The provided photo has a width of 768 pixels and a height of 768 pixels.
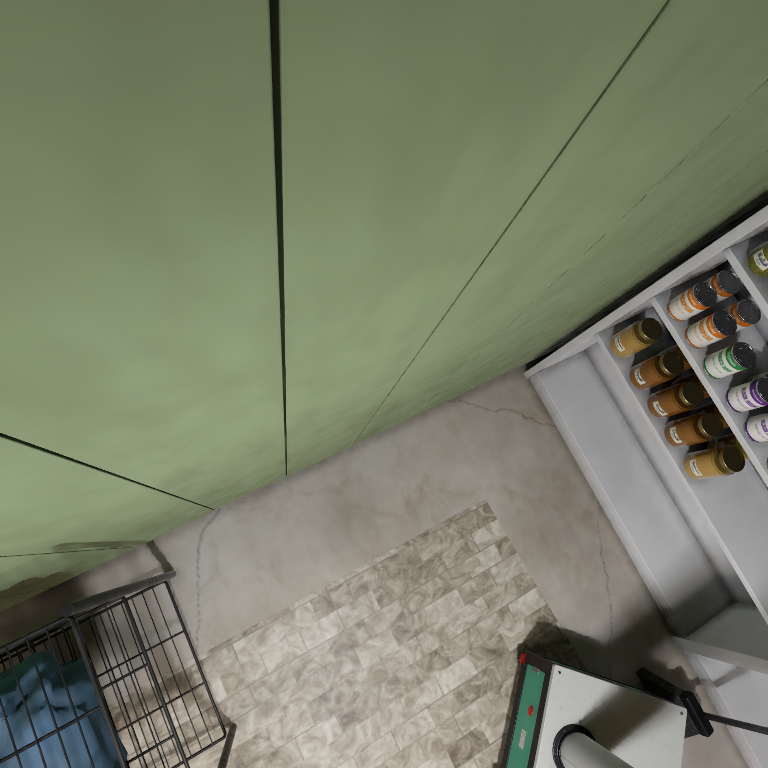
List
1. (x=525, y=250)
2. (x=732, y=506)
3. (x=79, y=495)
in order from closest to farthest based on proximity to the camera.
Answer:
(x=525, y=250) → (x=79, y=495) → (x=732, y=506)

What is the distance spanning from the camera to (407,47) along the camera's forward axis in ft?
0.936

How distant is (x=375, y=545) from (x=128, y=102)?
195.0cm

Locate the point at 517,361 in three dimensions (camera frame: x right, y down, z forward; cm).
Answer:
(54.8, -9.2, 210.9)

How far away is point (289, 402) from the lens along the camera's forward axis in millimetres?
921

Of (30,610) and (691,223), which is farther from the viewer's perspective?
(30,610)

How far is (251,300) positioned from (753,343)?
65.32 inches

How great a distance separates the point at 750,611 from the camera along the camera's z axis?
79.58 inches

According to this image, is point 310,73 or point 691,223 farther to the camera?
point 691,223

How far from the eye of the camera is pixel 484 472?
219.1 cm

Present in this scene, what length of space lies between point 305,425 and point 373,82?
96.2 cm

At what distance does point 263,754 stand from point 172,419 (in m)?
1.632

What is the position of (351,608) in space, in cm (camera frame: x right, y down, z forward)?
(-12.3, 85.0, 194.7)

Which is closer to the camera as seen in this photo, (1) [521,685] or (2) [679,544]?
(1) [521,685]

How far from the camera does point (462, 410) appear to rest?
2252mm

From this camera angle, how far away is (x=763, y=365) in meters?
1.552

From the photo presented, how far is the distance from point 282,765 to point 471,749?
681 mm

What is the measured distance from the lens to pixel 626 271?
1318mm

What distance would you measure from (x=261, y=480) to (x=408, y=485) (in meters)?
0.631

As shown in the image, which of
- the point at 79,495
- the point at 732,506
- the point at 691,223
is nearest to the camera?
the point at 79,495

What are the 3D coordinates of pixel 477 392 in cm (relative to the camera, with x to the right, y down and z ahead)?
(41.6, 3.8, 228.9)

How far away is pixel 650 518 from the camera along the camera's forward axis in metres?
2.180

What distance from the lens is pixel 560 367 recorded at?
230.7cm
